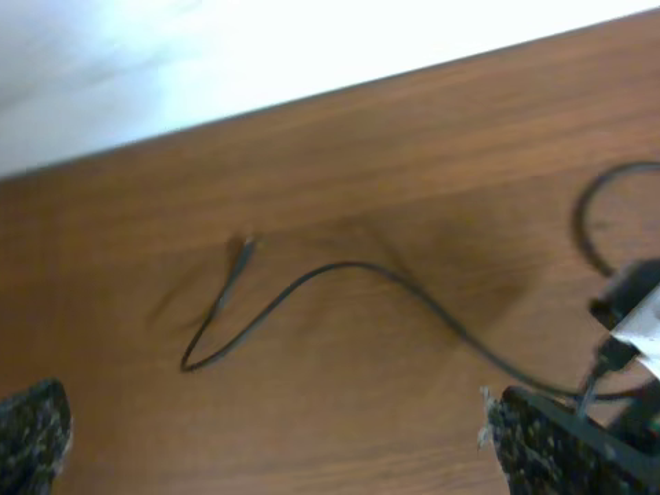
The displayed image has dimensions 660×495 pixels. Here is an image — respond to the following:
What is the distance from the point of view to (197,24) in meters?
0.393

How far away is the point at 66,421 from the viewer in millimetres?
91

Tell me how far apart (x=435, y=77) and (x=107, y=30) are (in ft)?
1.111

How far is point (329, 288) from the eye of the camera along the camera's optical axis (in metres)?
0.470

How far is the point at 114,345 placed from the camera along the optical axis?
0.490 m

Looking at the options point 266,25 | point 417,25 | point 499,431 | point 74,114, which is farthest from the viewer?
point 74,114

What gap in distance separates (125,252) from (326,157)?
0.263 m

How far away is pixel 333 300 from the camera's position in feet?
1.531

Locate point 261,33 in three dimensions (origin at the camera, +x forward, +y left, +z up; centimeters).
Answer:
(41.9, 6.5, 20.3)

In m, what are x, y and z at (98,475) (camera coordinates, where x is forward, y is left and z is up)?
(0.458, 0.251, -0.247)

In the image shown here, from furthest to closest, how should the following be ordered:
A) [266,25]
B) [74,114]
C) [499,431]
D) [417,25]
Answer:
[74,114] > [417,25] > [266,25] > [499,431]

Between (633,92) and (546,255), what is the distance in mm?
189

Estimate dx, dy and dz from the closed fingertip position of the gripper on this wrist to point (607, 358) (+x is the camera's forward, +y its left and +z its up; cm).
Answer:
(16.1, -16.0, -2.7)

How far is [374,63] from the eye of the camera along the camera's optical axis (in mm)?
491

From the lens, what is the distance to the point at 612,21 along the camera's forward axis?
0.491 m

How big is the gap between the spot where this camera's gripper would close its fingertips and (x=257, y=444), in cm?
39.1

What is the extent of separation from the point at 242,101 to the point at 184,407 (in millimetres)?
349

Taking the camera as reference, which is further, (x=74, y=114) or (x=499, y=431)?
(x=74, y=114)

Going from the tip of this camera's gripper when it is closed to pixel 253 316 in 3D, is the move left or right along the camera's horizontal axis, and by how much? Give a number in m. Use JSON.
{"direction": "left", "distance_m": 0.073}

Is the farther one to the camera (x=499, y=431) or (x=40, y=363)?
(x=40, y=363)

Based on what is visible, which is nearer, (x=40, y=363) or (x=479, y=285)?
(x=479, y=285)

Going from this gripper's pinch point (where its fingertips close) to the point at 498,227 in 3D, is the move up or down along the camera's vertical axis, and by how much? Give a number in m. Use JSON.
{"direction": "up", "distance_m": 0.054}

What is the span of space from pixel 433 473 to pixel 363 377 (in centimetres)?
10.4

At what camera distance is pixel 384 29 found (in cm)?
44.4

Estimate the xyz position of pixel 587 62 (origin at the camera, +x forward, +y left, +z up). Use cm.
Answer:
(48.5, -26.6, 19.2)

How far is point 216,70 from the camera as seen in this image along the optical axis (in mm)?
457

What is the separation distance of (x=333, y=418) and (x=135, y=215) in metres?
0.329
